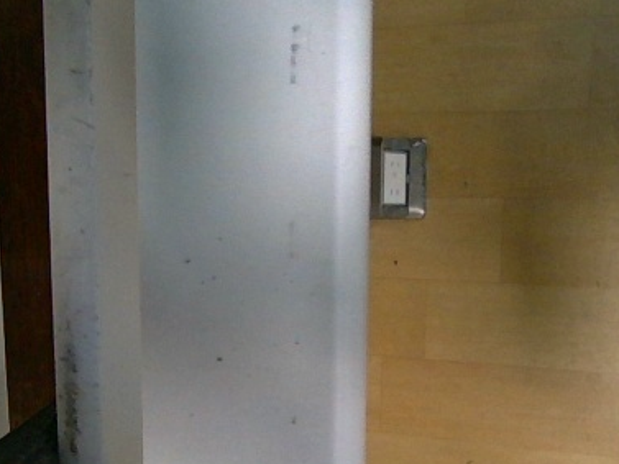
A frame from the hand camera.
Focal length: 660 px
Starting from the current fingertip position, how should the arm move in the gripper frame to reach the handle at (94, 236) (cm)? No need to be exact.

4 left, 3 up and 0 back

